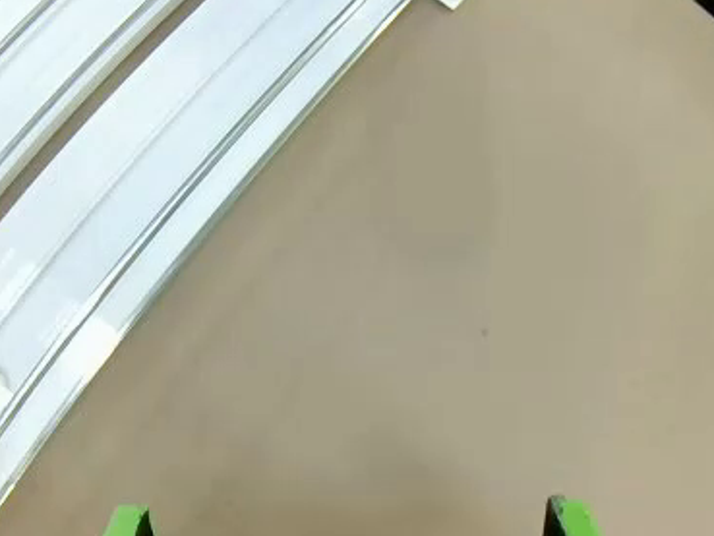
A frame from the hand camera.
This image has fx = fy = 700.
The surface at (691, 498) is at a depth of 0.266 m.
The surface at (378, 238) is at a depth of 0.270 m.
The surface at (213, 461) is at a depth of 0.242 m.
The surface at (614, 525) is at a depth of 0.259 m.
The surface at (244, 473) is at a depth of 0.242 m.
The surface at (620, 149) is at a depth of 0.298 m.
